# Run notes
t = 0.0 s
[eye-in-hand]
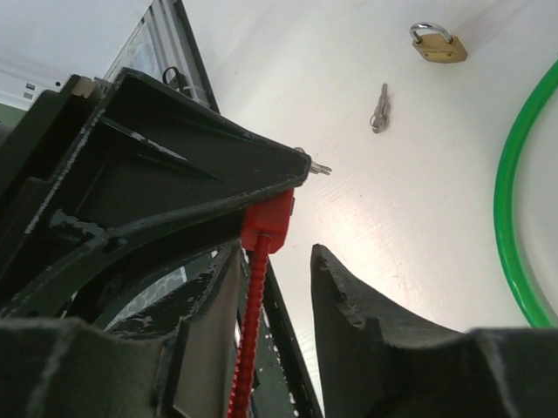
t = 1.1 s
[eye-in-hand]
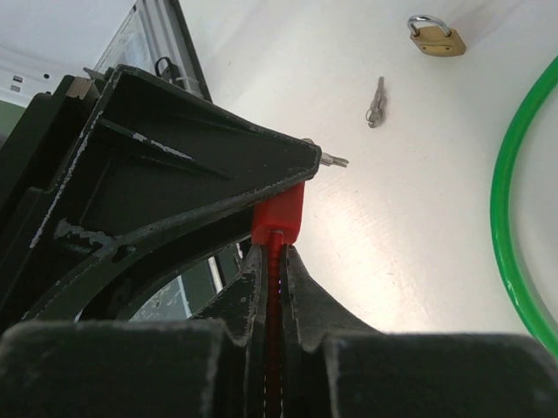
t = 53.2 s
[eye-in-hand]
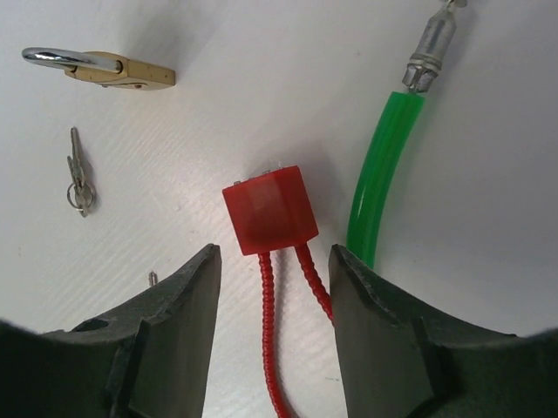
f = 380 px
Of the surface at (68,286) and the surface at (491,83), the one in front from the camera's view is the surface at (491,83).
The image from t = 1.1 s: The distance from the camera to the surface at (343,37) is 391 mm.
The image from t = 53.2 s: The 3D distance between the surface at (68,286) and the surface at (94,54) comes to 152 mm.
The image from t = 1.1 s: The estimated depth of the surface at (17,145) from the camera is 120 mm.
